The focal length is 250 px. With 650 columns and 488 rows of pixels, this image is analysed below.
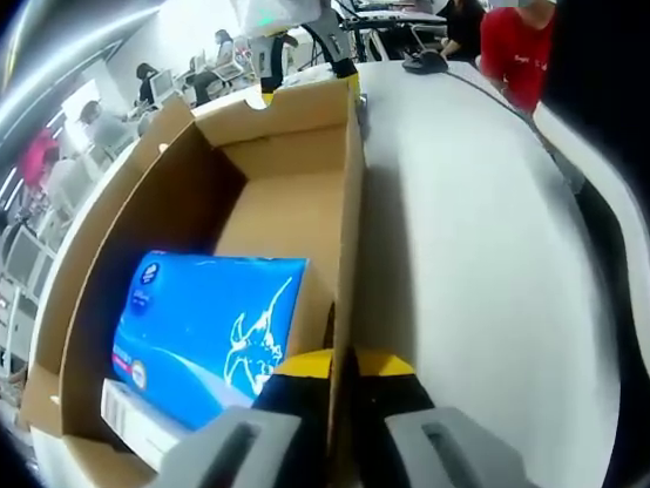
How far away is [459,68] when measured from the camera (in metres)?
0.358

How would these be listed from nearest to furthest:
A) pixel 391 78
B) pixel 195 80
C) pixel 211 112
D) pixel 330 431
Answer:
1. pixel 330 431
2. pixel 211 112
3. pixel 391 78
4. pixel 195 80

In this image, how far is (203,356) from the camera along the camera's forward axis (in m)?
0.100

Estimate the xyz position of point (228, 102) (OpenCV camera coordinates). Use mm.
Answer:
(-239, -340, 499)

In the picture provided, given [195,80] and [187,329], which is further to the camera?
[195,80]

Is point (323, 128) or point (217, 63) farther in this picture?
point (217, 63)

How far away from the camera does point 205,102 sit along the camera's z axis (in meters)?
2.806

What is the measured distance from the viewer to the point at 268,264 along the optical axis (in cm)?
12.3

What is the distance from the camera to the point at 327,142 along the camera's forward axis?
21.0 cm

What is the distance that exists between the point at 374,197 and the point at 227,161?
16.0cm

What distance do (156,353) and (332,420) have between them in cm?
10.3

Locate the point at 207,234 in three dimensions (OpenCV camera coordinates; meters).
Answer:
(-0.117, -0.010, 0.226)

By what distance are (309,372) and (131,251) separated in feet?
0.527

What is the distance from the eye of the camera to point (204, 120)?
0.199 metres

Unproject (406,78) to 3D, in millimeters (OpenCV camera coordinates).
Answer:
(142, -297, 353)

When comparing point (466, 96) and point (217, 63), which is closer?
point (466, 96)

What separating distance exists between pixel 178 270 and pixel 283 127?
14.7 centimetres

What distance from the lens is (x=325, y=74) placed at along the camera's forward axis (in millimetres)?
246

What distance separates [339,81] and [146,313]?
212mm

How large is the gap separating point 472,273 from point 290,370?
5.21 inches

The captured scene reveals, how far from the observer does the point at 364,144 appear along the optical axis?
0.255 meters

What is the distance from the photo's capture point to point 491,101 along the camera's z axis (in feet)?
0.871

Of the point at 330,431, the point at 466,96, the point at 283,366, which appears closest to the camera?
the point at 330,431
